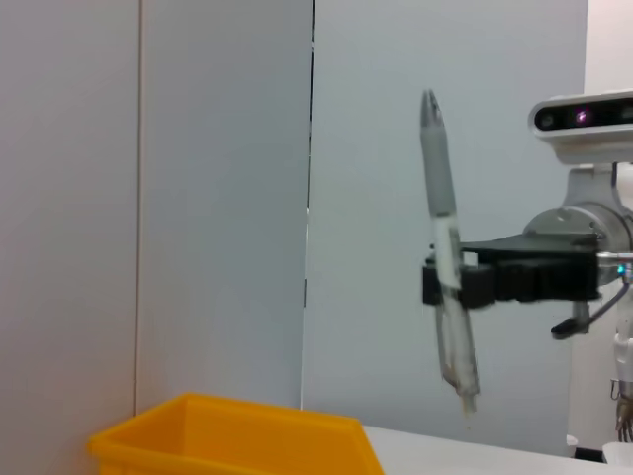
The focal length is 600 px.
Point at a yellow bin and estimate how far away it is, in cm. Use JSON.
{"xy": [196, 434], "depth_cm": 59.3}
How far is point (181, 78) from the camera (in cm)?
60.7
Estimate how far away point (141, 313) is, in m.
0.57
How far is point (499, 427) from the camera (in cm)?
87.7
